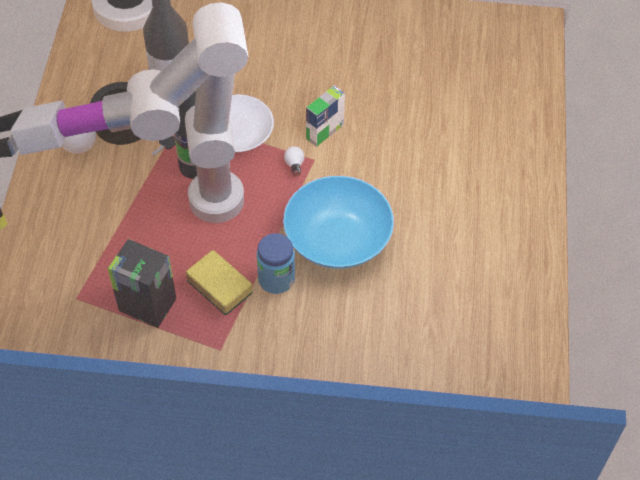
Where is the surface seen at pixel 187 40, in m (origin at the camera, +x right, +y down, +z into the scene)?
(-0.228, -0.344, 2.046)

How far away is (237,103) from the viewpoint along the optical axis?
216.6 centimetres

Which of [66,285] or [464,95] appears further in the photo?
[464,95]

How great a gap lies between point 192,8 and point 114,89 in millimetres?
282

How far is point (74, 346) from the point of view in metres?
1.90

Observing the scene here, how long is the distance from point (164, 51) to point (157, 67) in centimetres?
4.8

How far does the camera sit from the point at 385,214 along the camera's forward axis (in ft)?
6.58

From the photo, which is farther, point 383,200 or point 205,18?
point 383,200

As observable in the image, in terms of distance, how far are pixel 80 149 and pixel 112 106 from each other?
341 millimetres

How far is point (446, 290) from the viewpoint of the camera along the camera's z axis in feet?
6.46

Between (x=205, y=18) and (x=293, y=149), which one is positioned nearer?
(x=205, y=18)

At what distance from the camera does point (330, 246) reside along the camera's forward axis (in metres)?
2.01

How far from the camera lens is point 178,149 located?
2.04 meters

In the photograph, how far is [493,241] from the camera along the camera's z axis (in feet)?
6.64

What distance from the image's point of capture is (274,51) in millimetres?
2258

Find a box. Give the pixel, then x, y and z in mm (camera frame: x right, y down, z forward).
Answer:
(142, 283), at (-271, 66, 1815)

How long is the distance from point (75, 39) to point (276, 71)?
0.39 m

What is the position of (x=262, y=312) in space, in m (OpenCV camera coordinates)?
(-0.094, 0.118, 1.941)
